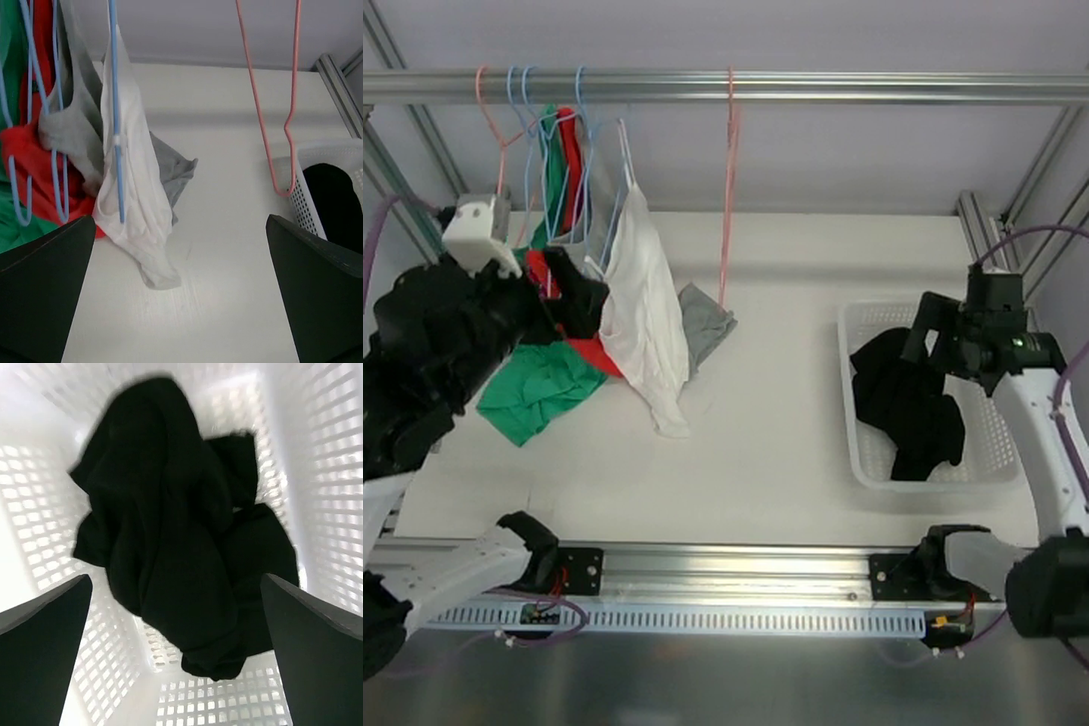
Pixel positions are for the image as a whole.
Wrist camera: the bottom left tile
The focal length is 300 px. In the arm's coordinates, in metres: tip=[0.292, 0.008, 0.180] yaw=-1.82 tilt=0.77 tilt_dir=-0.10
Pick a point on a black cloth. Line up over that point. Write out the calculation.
Black cloth: at (169, 537)
Where the gripper would land: (191, 557)
Gap right in the picture ≈ -0.016 m
Gap up in the picture ≈ 0.015 m
Picture right, in the arm's axes = (cos(yaw), sin(yaw)) = (cos(-1.82), sin(-1.82)) = (-0.247, -0.969)
Picture up, in the arm's axes = (-sin(yaw), cos(yaw)) = (0.969, -0.247)
Move = gap right × picture right + gap up × picture up = -0.016 × (-0.247, -0.969) + 0.015 × (0.969, -0.247) = (0.018, 0.012) m
Goal = tip + move = (0.292, 0.008) + (0.018, 0.012) = (0.310, 0.020) m
Distance to move = √(0.018² + 0.012²) = 0.022 m
Already lined up (within 0.02 m)? 0.022 ≥ 0.02, so no
